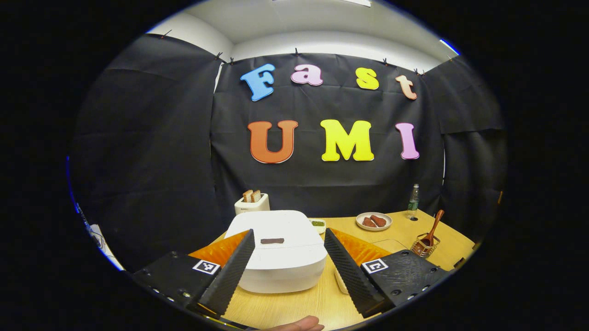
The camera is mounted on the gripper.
I want to know how far the point at 227,242 is from the camera. Give it in mm. A rough figure will do. Return JSON.
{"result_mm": 106}
What's the camera depth reading for the point at 352,62, in mm? A rough figure will do. Return JSON.
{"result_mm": 766}
I want to know how far the point at 263,159 is from the camera. Give it in mm. A rough figure will do. Return JSON.
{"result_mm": 859}
If you measured from the camera, would the point at 354,105 or the point at 338,239 be closer? Return JSON.
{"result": "point at 338,239"}
How far back from the lens is the point at 226,102, in mm? A rough figure will do. Return JSON.
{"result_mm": 846}
